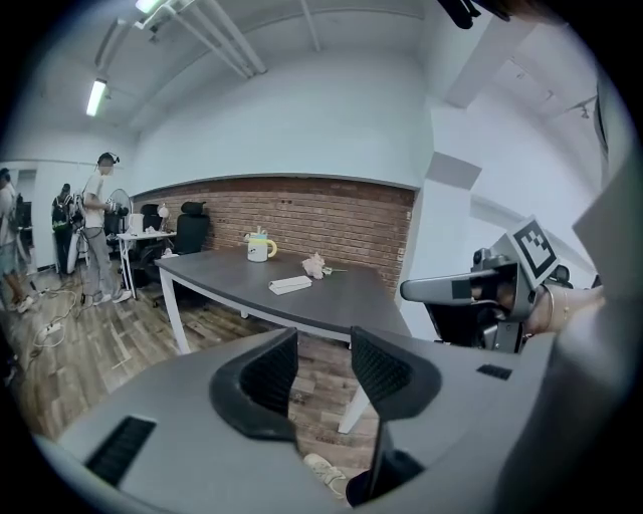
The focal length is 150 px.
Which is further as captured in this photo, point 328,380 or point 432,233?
point 432,233

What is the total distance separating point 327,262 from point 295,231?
1.494 ft

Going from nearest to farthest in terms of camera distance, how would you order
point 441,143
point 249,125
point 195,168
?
point 441,143 < point 249,125 < point 195,168

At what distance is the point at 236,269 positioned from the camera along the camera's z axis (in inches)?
27.06

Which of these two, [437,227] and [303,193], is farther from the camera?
[303,193]

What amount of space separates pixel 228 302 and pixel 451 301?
1.929 ft

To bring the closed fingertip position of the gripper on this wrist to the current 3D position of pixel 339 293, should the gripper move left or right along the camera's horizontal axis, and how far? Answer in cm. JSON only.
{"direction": "right", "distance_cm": 5.8}

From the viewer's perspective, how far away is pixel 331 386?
0.825 meters

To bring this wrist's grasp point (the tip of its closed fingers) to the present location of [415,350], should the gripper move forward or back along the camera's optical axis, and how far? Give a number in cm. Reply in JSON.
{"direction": "back", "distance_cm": 4.3}

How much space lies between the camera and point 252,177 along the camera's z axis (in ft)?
4.292

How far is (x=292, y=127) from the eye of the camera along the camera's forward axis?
1078mm

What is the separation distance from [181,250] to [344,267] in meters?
1.768

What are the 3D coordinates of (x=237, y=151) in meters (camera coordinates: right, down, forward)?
(-0.836, -1.034, 1.204)

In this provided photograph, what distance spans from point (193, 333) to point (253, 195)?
1.412 metres

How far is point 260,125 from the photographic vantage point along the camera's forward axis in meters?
1.122

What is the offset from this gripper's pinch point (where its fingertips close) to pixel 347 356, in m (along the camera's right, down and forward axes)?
(0.193, 0.778, 0.991)

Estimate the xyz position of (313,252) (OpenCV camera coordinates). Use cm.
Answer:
(-7.6, -2.9, 133.6)

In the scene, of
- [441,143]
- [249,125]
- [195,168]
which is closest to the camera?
[441,143]

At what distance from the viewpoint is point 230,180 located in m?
1.400

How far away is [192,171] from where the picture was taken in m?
1.346

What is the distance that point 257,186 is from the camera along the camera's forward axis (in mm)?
1351

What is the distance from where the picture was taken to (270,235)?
1.396 metres

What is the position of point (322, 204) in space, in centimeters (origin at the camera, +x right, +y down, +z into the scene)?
(-0.5, -44.3, 126.2)

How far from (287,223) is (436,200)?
1.222 meters

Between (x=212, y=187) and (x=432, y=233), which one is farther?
(x=212, y=187)

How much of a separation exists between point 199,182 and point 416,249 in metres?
2.412

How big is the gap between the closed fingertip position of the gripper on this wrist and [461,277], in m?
0.142
